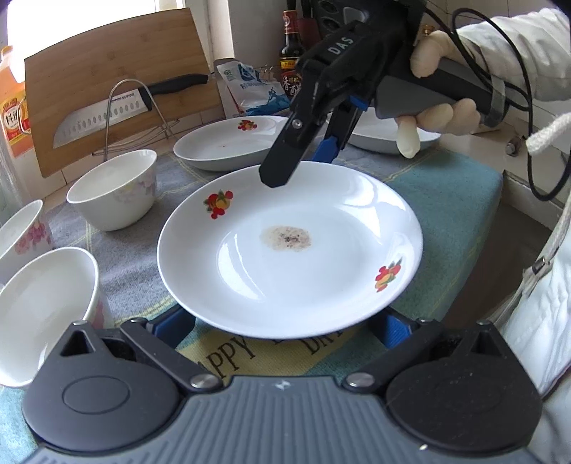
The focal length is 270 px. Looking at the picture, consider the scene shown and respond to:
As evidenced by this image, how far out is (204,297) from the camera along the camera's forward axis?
0.482 feet

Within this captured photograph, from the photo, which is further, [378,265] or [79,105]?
[79,105]

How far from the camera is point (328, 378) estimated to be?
0.062 metres

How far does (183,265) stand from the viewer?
6.58 inches

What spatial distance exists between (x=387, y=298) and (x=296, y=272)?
72 millimetres

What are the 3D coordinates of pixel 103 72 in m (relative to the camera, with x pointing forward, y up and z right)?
(0.317, 0.293, -0.316)

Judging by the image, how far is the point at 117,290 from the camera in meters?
0.179

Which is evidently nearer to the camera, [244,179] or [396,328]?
[396,328]

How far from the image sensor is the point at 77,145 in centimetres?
32.2

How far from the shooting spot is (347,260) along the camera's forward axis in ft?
0.600

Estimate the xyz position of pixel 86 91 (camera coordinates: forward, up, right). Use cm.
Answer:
(30.9, 25.2, -33.6)

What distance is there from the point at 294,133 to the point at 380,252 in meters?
0.099

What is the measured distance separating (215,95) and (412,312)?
1.585ft

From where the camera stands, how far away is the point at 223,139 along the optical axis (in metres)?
0.399

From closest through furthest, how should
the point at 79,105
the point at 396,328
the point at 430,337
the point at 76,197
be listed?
the point at 430,337 < the point at 396,328 < the point at 76,197 < the point at 79,105

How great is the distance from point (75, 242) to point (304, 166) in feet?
0.876

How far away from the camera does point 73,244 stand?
23.2 centimetres

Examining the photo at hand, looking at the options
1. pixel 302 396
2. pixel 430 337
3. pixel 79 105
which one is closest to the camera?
pixel 302 396

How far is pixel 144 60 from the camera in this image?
355 millimetres

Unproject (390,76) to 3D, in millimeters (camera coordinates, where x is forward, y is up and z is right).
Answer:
(162, 123, 81)

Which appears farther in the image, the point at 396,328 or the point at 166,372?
the point at 396,328

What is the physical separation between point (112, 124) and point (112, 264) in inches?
11.45

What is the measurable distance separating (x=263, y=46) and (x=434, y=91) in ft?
1.802
